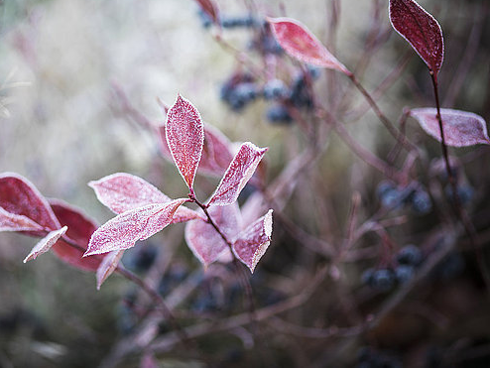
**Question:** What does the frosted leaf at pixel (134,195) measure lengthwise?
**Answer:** Approx. 4.3 cm.

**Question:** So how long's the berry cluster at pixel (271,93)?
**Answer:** Approx. 4.5 cm.

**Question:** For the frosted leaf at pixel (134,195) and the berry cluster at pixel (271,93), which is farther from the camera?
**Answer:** The berry cluster.

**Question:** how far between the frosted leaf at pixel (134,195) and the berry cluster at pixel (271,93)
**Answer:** Approx. 10.1 cm.

